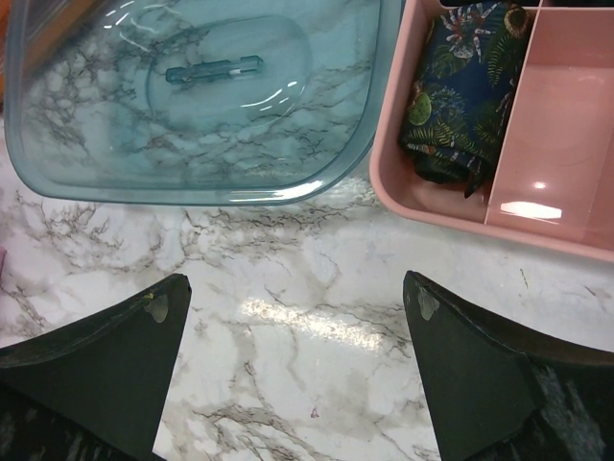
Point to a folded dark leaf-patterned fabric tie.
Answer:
(451, 86)

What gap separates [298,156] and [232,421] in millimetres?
243

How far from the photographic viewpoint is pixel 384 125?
0.661 ft

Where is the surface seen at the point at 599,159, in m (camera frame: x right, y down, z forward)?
(0.175, -0.044, 0.225)

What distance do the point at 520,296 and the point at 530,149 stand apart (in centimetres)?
9.6

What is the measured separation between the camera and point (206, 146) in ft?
1.157

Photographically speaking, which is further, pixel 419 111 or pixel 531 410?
pixel 419 111

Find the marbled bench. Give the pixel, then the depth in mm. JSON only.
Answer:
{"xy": [317, 336], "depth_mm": 307}

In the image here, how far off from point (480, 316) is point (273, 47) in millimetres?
302

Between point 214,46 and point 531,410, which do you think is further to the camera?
point 214,46

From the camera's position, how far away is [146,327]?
0.361ft

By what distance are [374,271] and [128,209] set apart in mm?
267

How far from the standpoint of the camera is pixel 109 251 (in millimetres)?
403

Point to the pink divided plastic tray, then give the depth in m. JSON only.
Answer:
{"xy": [547, 144], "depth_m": 0.236}

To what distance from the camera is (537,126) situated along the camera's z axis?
238 mm

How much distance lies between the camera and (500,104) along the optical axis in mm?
188

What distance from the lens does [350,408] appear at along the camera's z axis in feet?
0.967

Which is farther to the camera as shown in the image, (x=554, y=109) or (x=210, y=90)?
(x=210, y=90)

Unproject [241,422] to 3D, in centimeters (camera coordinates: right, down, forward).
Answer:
(-6.1, 16.9, 33.5)

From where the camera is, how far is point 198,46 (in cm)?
35.9
